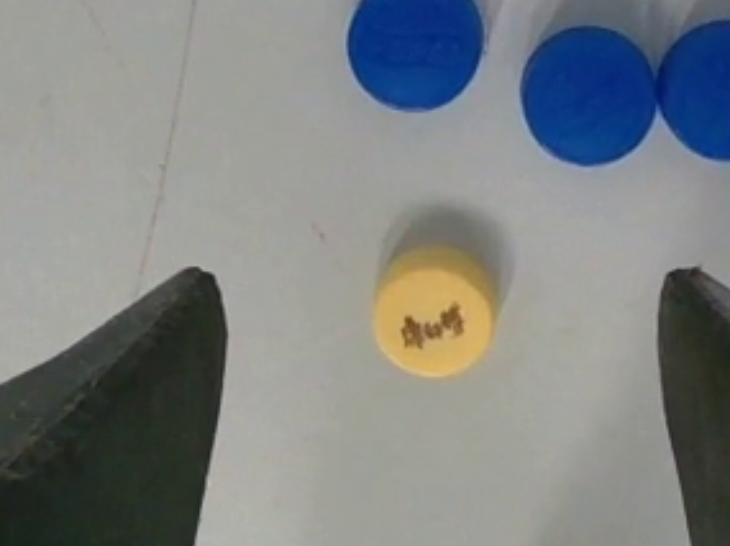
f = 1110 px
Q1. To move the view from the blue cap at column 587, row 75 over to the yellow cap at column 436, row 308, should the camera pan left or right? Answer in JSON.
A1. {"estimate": "left"}

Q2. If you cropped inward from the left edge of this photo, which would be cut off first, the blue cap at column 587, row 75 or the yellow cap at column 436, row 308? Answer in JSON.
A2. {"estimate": "the yellow cap"}

